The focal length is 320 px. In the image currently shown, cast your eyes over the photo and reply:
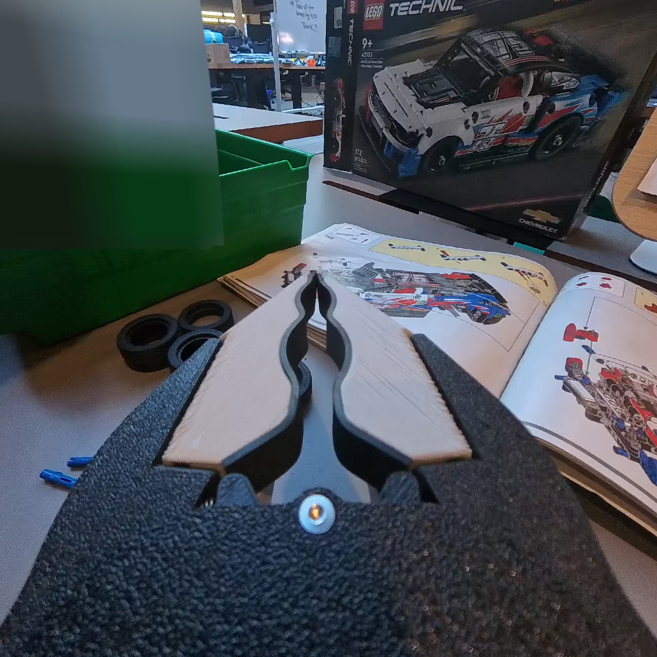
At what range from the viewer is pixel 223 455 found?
6.5 cm

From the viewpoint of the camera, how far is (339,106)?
55.9cm

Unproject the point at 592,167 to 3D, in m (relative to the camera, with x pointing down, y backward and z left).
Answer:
(-0.178, -0.351, -0.288)

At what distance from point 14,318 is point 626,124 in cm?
57.4

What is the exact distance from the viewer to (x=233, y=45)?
2.908 m

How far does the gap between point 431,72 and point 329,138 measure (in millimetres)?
227

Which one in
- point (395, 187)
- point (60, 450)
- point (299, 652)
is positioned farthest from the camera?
point (395, 187)

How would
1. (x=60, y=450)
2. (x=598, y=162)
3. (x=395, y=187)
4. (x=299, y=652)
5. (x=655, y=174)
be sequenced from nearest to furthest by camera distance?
1. (x=299, y=652)
2. (x=60, y=450)
3. (x=655, y=174)
4. (x=598, y=162)
5. (x=395, y=187)

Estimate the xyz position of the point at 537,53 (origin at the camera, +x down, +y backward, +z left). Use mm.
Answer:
(-303, -342, -229)

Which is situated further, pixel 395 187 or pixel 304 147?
pixel 304 147

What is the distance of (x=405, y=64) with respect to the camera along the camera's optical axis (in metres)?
0.449

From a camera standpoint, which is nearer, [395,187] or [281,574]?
[281,574]

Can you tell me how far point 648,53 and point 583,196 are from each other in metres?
0.128

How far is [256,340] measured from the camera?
0.095 meters

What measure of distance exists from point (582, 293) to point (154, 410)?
0.302m

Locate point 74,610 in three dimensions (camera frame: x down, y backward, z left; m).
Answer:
(0.036, -0.043, 0.033)

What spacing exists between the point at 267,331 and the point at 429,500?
0.061 meters

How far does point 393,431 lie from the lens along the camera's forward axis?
0.071 m

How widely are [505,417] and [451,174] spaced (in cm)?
49.0

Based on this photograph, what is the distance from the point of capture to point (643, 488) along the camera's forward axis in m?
0.152

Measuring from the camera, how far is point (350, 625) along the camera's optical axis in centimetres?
4.3

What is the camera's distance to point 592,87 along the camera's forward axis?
12.71 inches
